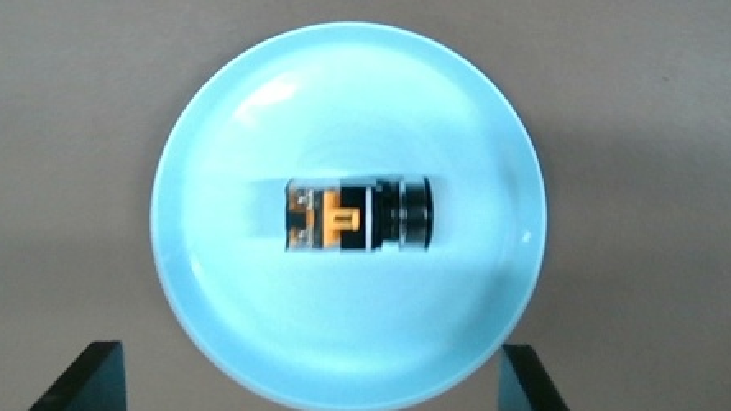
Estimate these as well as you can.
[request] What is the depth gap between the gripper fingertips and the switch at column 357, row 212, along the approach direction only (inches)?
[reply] Looks like 4.6 in.
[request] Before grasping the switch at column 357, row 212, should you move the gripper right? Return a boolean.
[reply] true
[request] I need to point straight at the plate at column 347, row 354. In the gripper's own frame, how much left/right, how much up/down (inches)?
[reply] It's 0.3 in right and 2.3 in down.
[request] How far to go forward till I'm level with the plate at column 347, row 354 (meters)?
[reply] That'd be 0.146 m.
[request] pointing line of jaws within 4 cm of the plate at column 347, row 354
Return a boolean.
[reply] false
